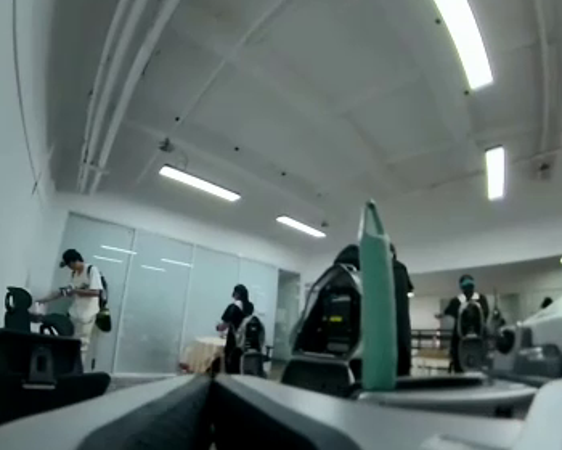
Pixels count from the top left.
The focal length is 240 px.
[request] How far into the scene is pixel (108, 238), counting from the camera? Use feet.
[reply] ~9.4 ft
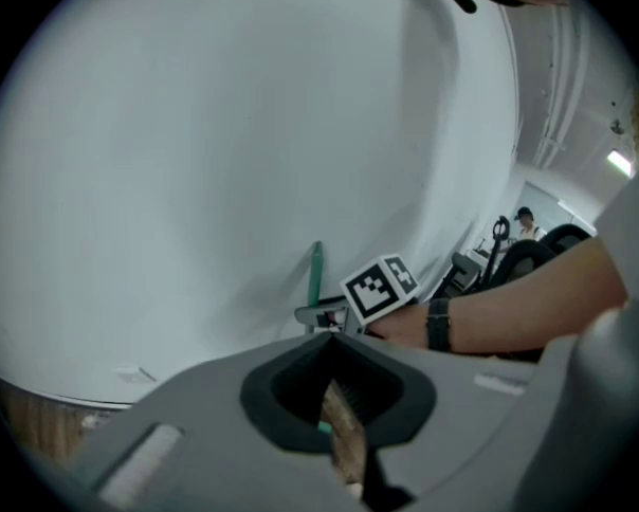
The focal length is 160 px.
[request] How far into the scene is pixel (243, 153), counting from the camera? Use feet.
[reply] ~0.4 ft
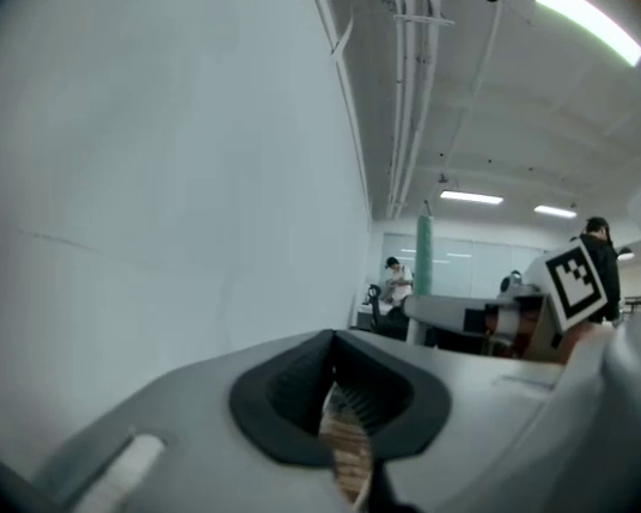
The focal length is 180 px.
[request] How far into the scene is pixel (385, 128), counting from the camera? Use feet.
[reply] ~8.1 ft
